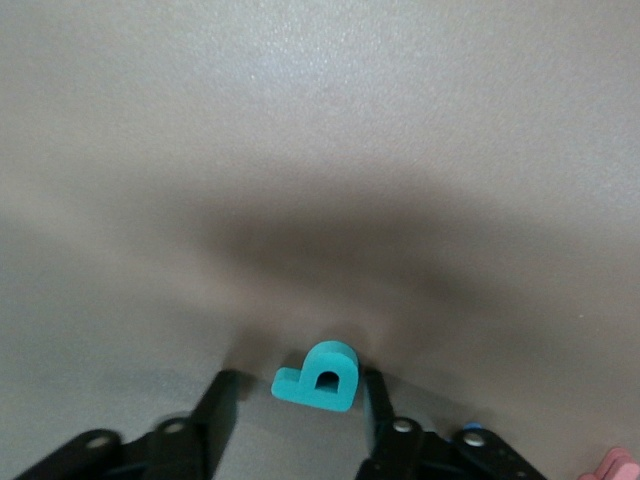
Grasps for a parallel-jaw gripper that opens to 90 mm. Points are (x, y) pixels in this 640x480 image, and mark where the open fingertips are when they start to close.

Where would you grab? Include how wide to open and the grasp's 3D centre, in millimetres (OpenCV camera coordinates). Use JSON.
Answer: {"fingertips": [[314, 440], [326, 288]], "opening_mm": 68, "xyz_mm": [-1, 49, 151]}

